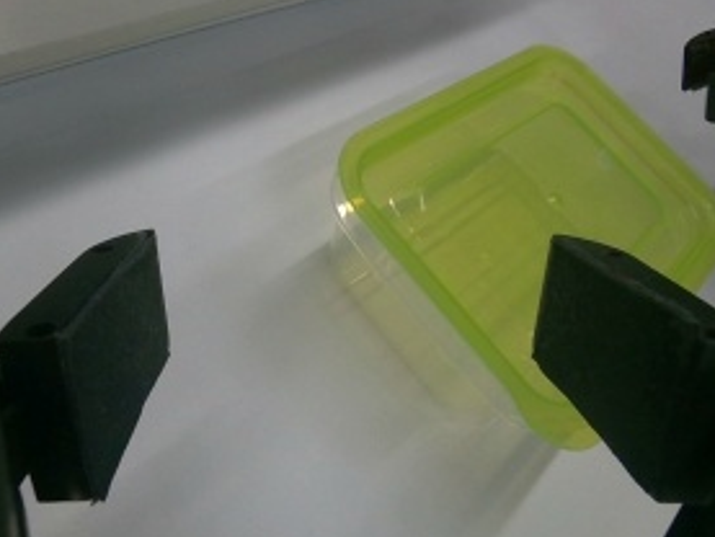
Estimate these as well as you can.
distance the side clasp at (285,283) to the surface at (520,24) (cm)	not in the image
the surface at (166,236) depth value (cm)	19
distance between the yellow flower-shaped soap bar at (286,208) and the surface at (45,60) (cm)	yellow flower-shaped soap bar not visible
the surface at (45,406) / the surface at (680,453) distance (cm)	9
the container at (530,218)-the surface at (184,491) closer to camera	surface at (184,491)
